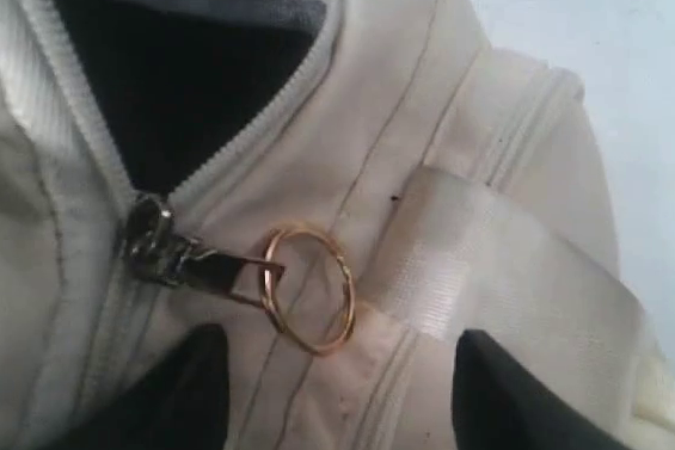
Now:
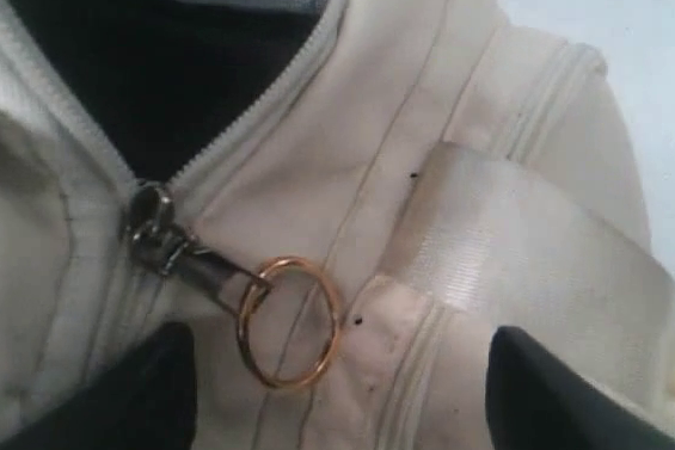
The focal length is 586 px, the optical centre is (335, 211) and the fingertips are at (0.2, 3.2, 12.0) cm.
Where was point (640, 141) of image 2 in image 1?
[605, 158]
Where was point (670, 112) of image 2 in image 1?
[635, 129]
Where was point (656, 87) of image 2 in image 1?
[622, 104]
